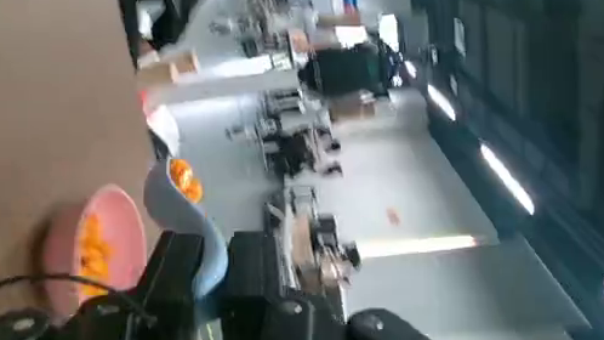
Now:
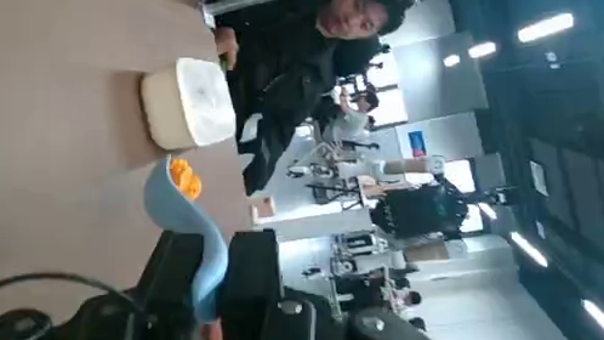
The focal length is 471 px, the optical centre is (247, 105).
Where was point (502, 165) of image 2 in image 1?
[428, 22]
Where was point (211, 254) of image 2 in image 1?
on the gripper
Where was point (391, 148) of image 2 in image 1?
[323, 4]
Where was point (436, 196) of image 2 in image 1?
[368, 56]
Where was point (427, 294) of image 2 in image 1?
[345, 141]
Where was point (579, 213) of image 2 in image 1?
[490, 70]
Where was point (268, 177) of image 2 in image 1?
[181, 30]
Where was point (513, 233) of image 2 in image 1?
[429, 87]
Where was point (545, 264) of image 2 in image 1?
[453, 116]
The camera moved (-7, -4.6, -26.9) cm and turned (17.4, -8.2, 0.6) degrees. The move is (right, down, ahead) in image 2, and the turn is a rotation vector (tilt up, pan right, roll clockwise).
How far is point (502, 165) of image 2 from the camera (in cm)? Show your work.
Match in image 1: (428, 22)
Lens distortion: small
Corrected for the turn = (428, 22) rotated by (-17.4, 8.2, -0.6) degrees = (509, 163)
Disparity in x = 509 - 502 = 7 px, too small to triangulate
Estimated depth ≈ 616.3 cm
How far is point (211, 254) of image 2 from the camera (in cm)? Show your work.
Match in image 1: it moves with the camera, so can't triangulate
Estimated depth ≈ 12.6 cm
